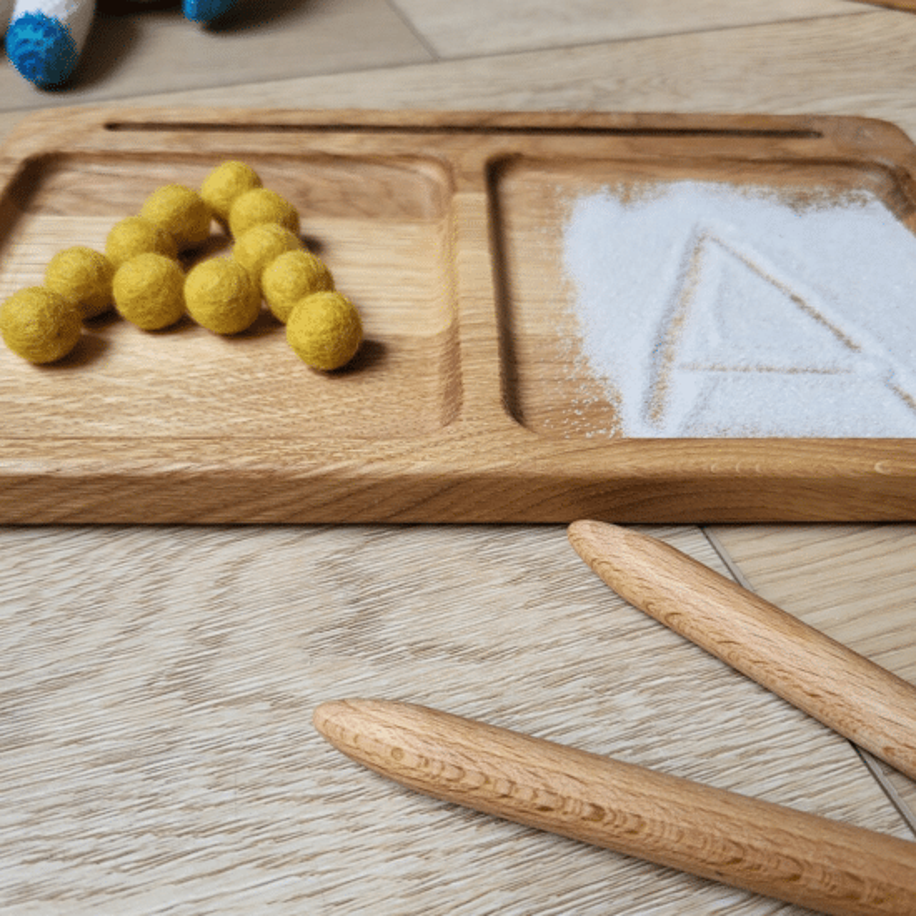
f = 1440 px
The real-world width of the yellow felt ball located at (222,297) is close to 20 millimeters.
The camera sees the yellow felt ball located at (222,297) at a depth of 353 millimeters.
